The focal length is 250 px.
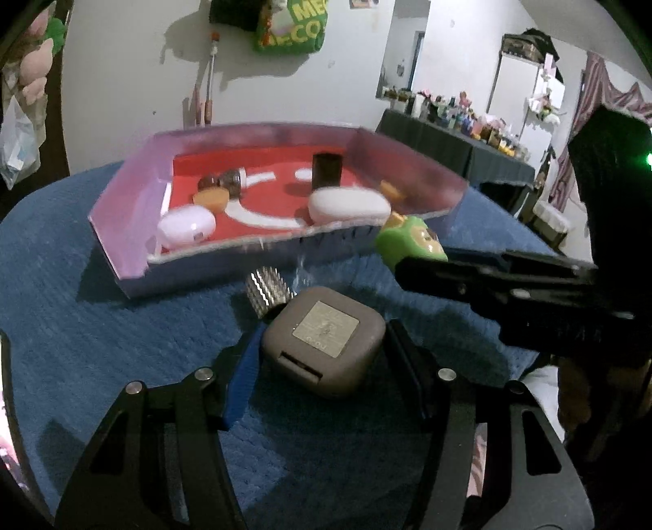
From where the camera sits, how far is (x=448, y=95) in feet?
4.750

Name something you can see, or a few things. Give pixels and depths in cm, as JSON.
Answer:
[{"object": "knurled silver cylinder", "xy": [269, 290], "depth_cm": 14.4}, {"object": "brown square case", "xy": [324, 341], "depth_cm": 10.3}, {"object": "toy", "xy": [408, 245], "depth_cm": 13.2}, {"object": "tray", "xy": [131, 196], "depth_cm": 17.0}]

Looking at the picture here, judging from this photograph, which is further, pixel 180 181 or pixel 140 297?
pixel 180 181

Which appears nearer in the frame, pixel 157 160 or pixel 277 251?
pixel 277 251

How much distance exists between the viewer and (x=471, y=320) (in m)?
0.173

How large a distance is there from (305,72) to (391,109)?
2.010ft

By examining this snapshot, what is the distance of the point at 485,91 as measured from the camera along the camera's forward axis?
155.5 cm

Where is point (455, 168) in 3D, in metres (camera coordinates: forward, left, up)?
(1.038, -0.639, 0.446)

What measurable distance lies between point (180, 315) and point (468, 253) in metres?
0.190

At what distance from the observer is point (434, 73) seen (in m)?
1.284

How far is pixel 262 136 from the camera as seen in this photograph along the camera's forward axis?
0.308 m

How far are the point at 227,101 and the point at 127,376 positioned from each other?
1243 mm

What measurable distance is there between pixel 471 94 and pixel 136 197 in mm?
2396

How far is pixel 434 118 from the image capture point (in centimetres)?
130.3

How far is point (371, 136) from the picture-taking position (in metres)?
0.339

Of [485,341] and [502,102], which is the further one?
[502,102]

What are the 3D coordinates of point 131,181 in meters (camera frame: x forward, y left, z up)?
(0.173, 0.175, 0.073)

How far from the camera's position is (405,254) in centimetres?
13.2
